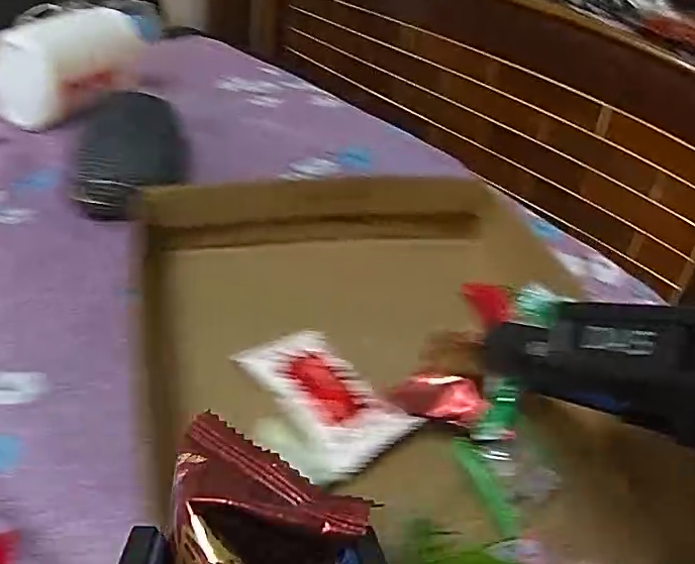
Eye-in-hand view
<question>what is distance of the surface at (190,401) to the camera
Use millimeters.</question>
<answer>247mm</answer>
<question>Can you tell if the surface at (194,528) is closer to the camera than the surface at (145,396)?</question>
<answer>yes</answer>
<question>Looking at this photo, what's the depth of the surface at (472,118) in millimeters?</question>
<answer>1030mm</answer>
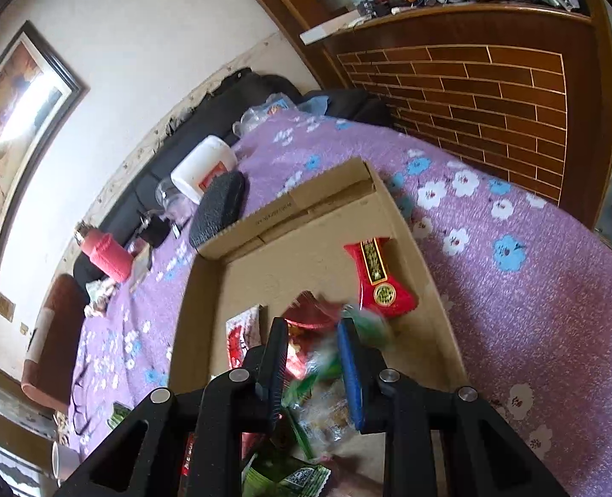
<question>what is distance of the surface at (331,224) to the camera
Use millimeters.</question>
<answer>239mm</answer>
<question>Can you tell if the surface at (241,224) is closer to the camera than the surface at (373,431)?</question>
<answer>no</answer>
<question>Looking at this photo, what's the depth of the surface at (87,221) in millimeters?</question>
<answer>1339mm</answer>
